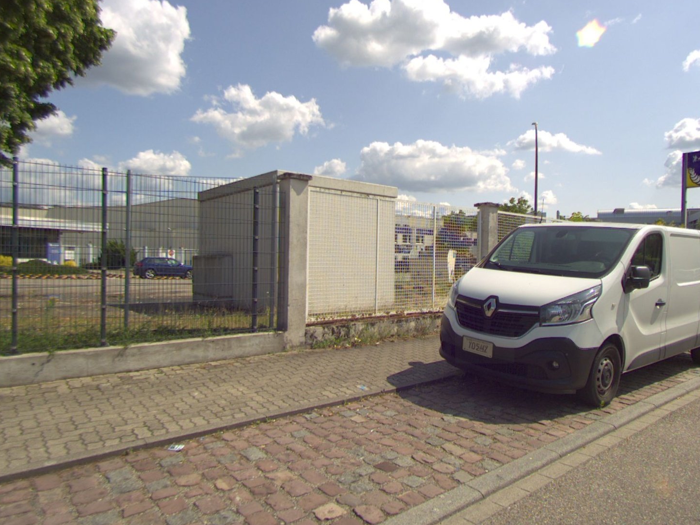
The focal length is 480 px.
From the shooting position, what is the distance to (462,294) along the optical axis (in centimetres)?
545

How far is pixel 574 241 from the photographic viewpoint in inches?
267

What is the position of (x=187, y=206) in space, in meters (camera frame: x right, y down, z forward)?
(-2.06, -0.69, 6.20)

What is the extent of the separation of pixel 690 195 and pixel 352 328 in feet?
65.9

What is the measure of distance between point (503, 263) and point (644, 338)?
1.76 meters

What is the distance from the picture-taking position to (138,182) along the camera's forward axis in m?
6.49

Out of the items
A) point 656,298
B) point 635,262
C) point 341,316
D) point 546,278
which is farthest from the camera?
point 341,316

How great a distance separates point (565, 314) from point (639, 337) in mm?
1210

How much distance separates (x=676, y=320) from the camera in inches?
228

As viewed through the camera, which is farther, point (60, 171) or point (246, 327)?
point (246, 327)

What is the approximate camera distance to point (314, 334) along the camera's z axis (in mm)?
6944

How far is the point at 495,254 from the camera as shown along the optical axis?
6250mm

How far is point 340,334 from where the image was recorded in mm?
7168

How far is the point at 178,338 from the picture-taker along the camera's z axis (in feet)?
19.8

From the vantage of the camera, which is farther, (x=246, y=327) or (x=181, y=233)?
(x=246, y=327)

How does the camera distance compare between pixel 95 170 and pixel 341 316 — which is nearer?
pixel 95 170

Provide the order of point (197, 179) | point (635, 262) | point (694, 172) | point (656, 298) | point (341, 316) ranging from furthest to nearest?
point (694, 172) → point (341, 316) → point (197, 179) → point (635, 262) → point (656, 298)

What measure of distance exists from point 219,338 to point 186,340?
399 millimetres

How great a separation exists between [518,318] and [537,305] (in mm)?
291

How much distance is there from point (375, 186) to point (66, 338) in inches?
249

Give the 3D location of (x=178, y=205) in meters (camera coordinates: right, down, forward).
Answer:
(-2.29, -0.74, 6.54)

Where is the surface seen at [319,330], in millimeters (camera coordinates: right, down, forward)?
(-435, 956, 7009)

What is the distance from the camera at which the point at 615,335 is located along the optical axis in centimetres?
508
